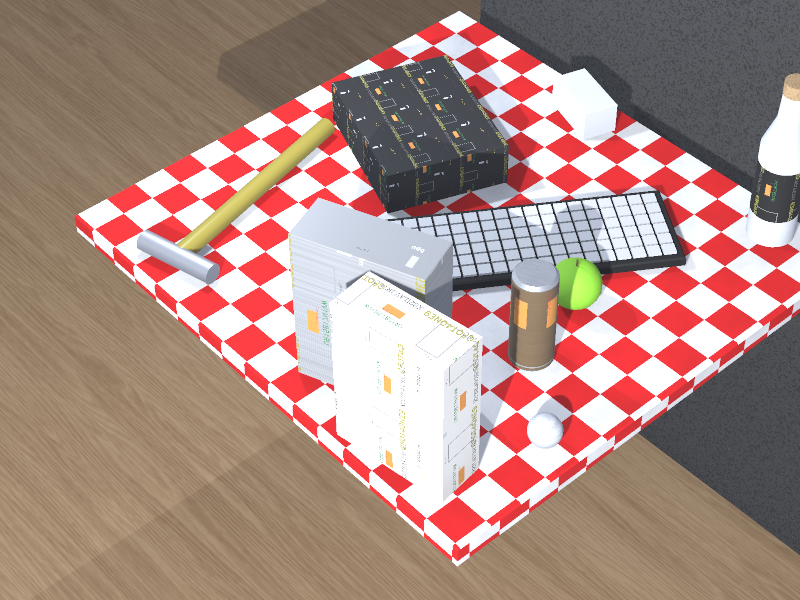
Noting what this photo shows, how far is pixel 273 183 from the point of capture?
2.18 meters

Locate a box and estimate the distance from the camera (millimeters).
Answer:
(406, 384), 1741 millimeters

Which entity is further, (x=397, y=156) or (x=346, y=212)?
(x=397, y=156)

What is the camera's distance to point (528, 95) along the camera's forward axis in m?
2.33

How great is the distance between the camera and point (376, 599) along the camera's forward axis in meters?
2.52

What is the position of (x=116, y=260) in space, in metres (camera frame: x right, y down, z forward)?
(-0.352, -0.049, 2.127)

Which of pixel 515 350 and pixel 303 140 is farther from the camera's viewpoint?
pixel 303 140

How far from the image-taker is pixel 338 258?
180.1cm

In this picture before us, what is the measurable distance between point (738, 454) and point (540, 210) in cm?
64.6

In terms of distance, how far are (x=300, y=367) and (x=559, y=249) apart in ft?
1.18

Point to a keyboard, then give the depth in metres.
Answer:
(556, 236), 2.099 metres

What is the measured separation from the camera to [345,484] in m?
2.68

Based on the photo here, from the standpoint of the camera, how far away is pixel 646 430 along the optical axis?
2.73 meters

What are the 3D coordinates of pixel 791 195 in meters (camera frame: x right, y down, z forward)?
(0.469, -0.125, 2.049)

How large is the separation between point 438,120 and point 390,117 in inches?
2.44

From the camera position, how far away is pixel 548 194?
2.18 meters

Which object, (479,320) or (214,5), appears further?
(214,5)

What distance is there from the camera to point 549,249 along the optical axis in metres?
2.09

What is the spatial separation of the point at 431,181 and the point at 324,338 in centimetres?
33.7
